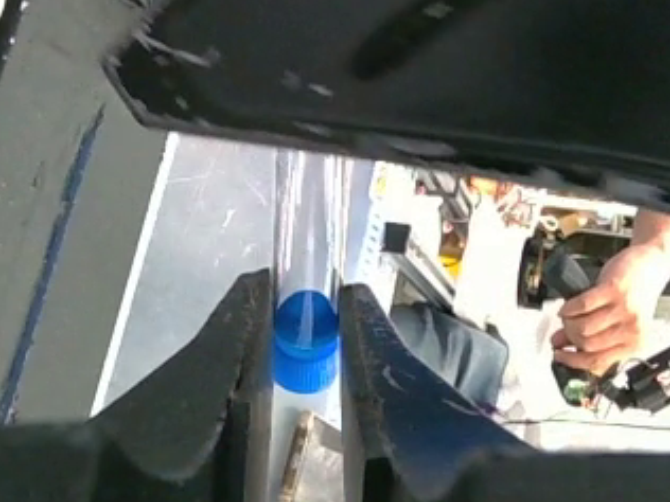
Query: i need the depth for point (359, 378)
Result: Roughly 9.8 cm.
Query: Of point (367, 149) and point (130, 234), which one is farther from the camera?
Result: Point (130, 234).
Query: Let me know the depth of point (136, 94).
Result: Roughly 10.8 cm.
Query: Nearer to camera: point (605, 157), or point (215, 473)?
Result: Point (215, 473).
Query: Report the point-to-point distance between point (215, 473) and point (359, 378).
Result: Roughly 3.8 cm.
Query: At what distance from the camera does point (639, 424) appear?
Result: Roughly 106.2 cm.
